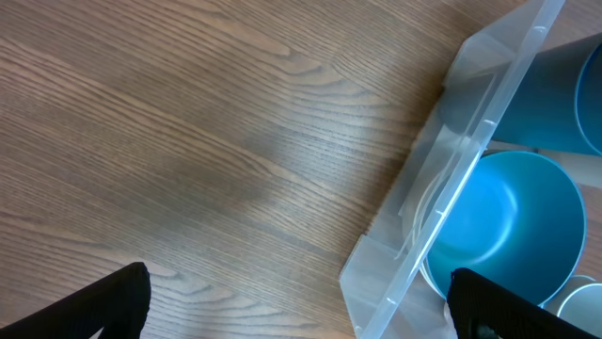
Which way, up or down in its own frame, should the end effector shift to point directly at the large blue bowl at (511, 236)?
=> down
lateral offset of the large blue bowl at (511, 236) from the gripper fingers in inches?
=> 9.8 right
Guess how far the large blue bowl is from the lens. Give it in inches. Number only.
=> 14.1
